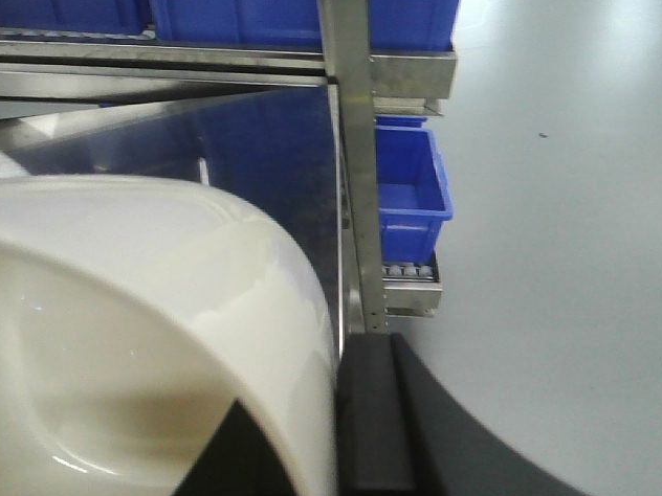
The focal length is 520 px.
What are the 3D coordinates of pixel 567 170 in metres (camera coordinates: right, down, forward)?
(0.752, -0.250, 1.652)

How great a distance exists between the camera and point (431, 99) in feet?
2.57

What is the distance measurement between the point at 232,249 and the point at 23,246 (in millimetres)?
34

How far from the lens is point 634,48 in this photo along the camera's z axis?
2140mm

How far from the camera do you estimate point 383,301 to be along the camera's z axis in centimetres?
105.5

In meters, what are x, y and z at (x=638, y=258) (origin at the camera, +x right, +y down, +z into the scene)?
(0.805, 0.028, 1.369)

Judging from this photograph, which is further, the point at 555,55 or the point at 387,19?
the point at 555,55

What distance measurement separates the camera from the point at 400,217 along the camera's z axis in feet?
3.53

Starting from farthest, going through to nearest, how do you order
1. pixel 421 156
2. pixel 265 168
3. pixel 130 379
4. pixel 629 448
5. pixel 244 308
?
1. pixel 421 156
2. pixel 629 448
3. pixel 265 168
4. pixel 130 379
5. pixel 244 308

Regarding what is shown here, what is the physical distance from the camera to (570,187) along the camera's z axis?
1.59 metres

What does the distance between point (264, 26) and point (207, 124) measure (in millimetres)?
181

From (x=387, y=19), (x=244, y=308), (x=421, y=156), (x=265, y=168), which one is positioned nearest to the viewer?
(x=244, y=308)

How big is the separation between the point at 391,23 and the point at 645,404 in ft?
3.10

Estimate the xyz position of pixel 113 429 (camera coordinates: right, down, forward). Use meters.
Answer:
(-0.064, 0.053, 0.154)

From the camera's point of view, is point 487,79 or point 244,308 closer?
point 244,308

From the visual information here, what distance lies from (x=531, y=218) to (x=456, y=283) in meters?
0.34

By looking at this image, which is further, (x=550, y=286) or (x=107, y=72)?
(x=550, y=286)

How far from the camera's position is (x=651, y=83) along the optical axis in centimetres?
194.5

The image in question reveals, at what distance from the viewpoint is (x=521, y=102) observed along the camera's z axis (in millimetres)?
1963

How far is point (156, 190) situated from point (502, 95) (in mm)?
2108

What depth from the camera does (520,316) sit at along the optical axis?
1.29 meters

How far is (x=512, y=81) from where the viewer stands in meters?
2.08

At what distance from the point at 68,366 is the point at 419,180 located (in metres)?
1.22
